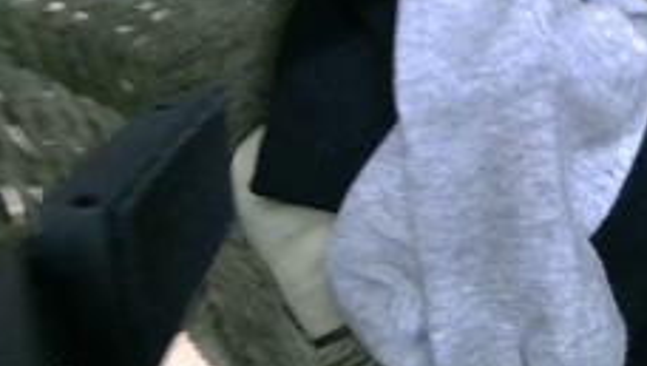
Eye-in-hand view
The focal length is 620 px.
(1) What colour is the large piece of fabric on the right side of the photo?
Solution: Light heathered grey
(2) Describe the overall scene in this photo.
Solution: A close-up, slightly blurry view shows several soft fabric items, which look like socks or other clothing, lying in an overlapping heap. Beneath them is a fuzzy, textured surface with lighter flecks. A dark, hard-edged object, probably part of the gripper, juts in on the left.
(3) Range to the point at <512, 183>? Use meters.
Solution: 0.146
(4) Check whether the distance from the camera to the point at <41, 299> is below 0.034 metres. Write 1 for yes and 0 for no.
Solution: 0
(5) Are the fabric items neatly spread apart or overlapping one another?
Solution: They are overlapping one another.
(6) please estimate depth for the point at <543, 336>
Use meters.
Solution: 0.142
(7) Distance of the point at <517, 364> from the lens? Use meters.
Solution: 0.146
